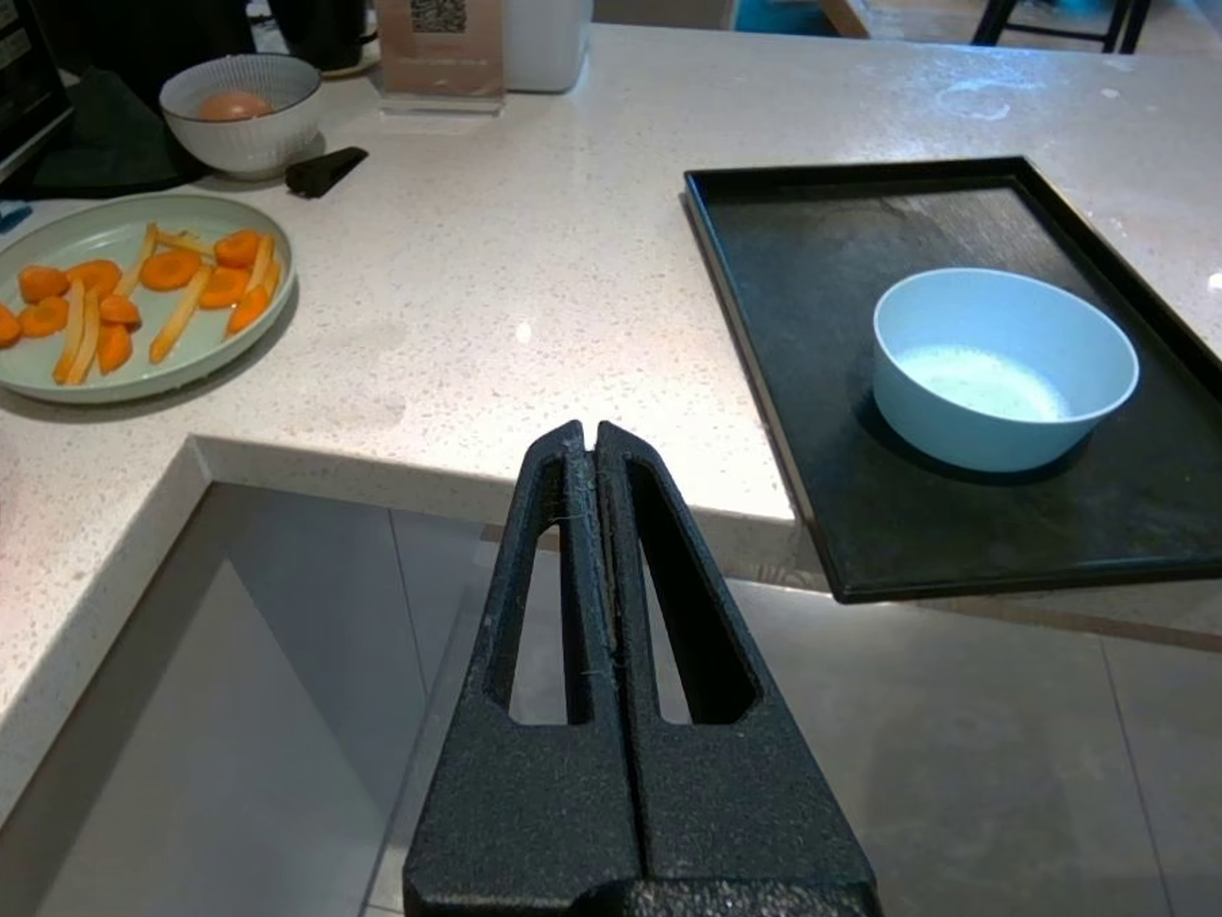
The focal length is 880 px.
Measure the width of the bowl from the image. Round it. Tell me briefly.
About 12 centimetres, judging by the image.
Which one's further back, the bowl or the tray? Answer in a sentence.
The tray is more distant.
